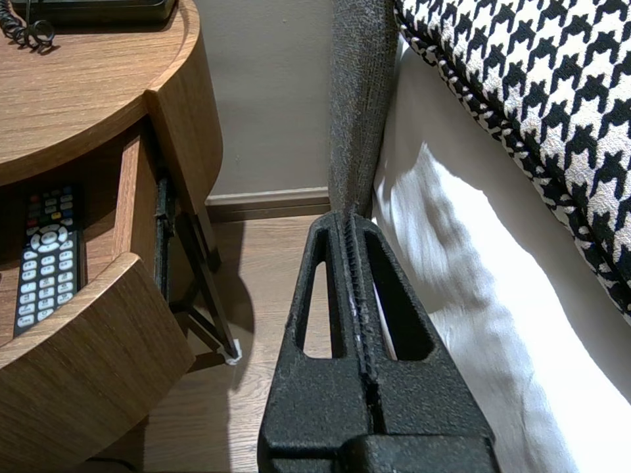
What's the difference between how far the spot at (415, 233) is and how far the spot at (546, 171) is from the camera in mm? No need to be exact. Approximately 165 mm.
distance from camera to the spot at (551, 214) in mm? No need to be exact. Maybe 260 mm.
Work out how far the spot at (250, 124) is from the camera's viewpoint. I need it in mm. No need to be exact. The camera is 833 mm from the spot at (250, 124).
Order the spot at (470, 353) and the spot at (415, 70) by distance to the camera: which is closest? The spot at (470, 353) is the nearer one.
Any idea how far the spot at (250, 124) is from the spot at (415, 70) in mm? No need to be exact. I get 497 mm.
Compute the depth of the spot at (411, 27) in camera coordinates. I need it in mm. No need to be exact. 354 mm.
